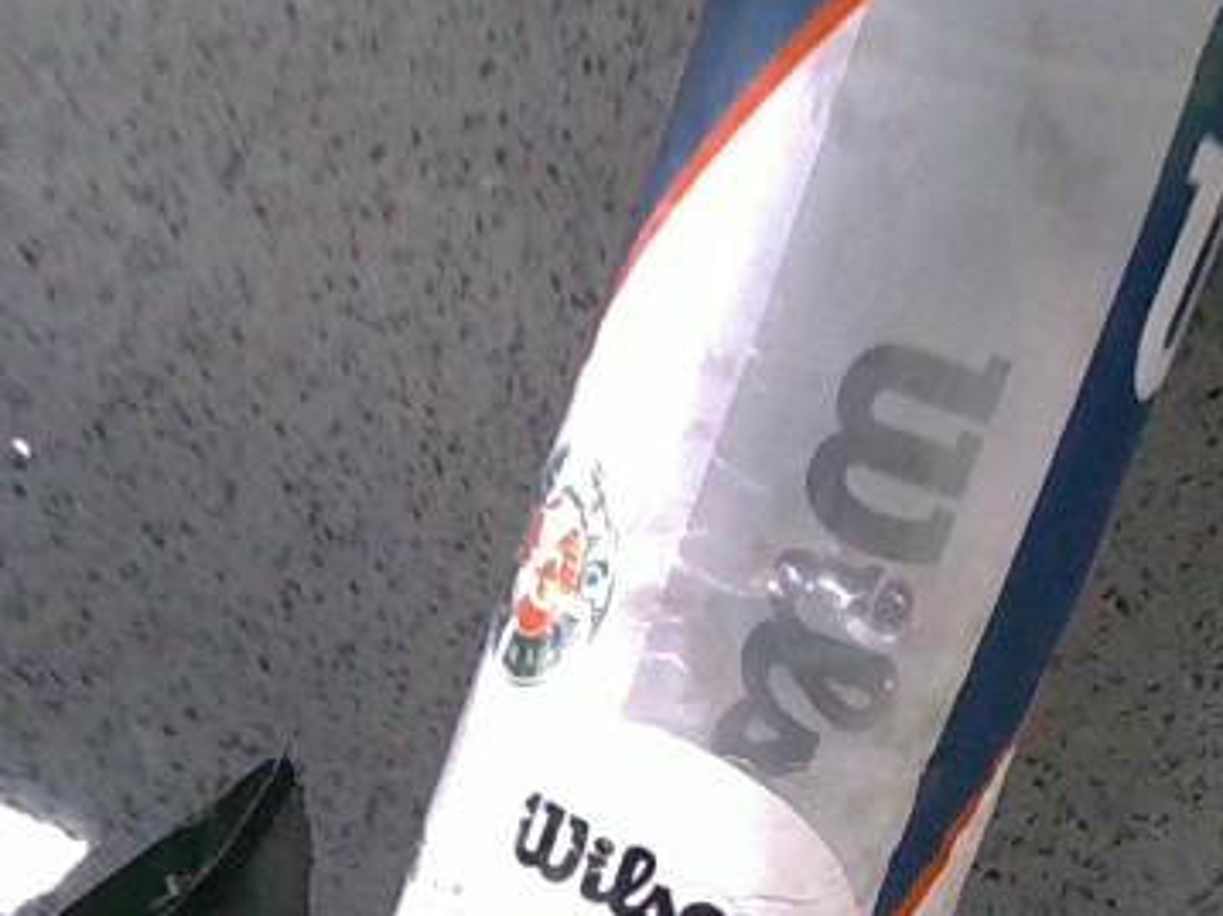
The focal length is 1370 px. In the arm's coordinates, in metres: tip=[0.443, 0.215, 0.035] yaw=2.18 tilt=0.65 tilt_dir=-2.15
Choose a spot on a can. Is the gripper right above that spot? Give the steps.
Can: at (985, 73)
Spot straight below the gripper: (939, 735)
Error right in the image: about 0.006 m
Error up in the image: about 0.070 m
Image right, in the arm's axes = (cos(yaw), sin(yaw)) = (cos(2.18), sin(2.18)) = (-0.572, 0.820)
Image up, in the arm's axes = (-sin(yaw), cos(yaw)) = (-0.820, -0.572)
Move = error right * image right + error up * image up = 0.006 * (-0.572, 0.820) + 0.070 * (-0.820, -0.572) = (-0.061, -0.035) m
Target = tip + move = (0.443, 0.215) + (-0.061, -0.035) = (0.382, 0.180) m
Distance to move = sqrt((-0.061)^2 + (-0.035)^2) = 0.070 m
Lined up (within 0.02 m)? 0.070 >= 0.02, so no
